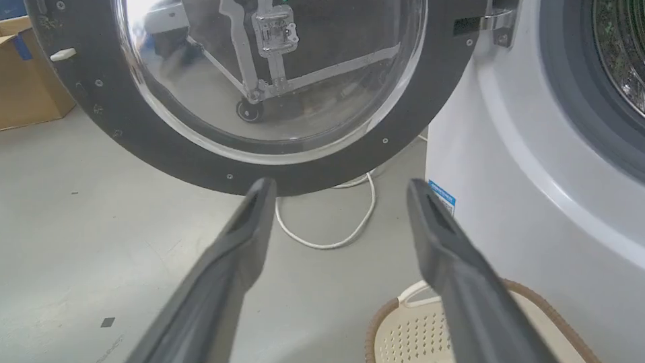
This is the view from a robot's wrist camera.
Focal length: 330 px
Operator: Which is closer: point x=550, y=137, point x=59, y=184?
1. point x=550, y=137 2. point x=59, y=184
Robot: 1.
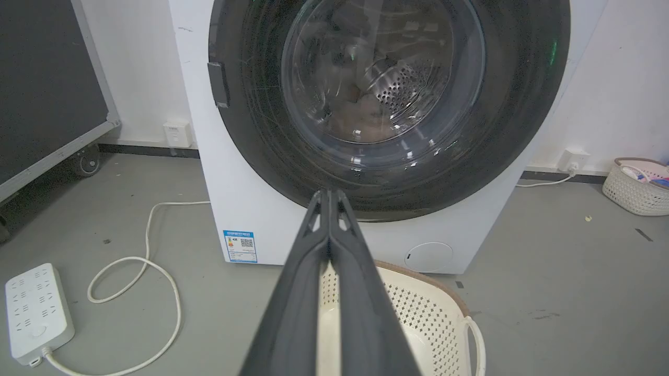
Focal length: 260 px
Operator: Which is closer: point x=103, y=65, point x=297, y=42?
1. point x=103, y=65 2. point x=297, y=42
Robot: 2.
